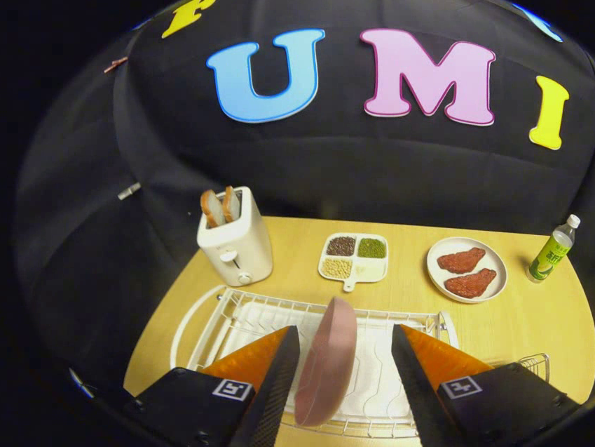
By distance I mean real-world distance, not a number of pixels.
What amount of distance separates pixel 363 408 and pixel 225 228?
1.427ft

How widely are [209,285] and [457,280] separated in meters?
0.57

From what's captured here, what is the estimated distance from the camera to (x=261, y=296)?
1.304 feet

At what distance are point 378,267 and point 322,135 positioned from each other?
396mm

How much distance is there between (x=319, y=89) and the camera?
1.539 ft

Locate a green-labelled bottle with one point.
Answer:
[552,251]

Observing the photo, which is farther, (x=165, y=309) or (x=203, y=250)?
(x=165, y=309)

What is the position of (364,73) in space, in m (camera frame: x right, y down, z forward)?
(0.127, -0.412, 0.416)

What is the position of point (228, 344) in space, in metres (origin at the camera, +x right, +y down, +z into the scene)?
(-0.152, 0.263, 0.382)

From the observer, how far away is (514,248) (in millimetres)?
410

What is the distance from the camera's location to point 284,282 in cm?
49.9

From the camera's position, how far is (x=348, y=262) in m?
0.49

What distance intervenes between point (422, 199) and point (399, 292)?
339mm

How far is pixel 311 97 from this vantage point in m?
0.49

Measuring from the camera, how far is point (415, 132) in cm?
47.9

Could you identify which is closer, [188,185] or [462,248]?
[462,248]

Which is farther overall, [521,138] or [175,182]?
[175,182]

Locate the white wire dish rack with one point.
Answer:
(232, 313)

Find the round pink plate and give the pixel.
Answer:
[327, 362]

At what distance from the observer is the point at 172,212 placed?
2.569ft
